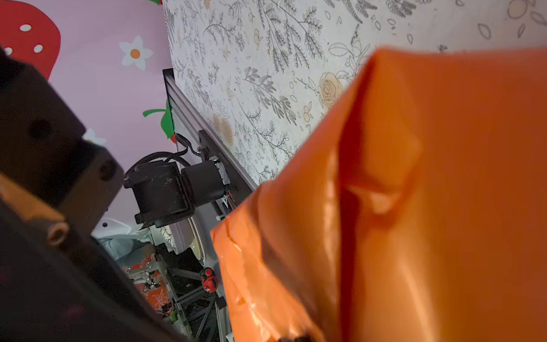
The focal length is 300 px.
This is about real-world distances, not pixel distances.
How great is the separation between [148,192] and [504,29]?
0.407 metres

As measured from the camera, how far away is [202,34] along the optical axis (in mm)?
447

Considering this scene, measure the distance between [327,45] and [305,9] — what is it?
0.035 metres

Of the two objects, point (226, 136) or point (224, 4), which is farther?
point (226, 136)

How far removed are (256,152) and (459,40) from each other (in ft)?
0.920

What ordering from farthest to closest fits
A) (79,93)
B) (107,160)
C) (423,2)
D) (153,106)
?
(153,106), (79,93), (423,2), (107,160)

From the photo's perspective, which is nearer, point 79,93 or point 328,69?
point 328,69

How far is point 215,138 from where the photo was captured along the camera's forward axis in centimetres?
53.5

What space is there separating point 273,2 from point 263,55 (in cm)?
5.2

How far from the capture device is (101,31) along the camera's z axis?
0.614m

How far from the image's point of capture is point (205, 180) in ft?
1.570

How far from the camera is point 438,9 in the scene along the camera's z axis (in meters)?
0.154

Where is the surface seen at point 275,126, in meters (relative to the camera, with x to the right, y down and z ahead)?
(0.003, -0.045, 0.338)

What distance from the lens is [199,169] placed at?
0.480m

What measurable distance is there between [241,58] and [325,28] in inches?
6.19

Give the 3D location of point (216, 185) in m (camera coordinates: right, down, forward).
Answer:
(-0.088, 0.022, 0.488)

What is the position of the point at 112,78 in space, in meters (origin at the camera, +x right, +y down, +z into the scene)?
(-0.332, -0.178, 0.669)

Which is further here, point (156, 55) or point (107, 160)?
point (156, 55)

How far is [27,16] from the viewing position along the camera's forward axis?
55.0 cm

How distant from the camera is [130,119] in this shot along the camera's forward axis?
733mm

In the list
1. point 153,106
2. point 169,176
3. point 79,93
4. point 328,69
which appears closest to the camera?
point 328,69

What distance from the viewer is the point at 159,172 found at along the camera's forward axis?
0.438m

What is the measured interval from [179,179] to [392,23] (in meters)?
0.358
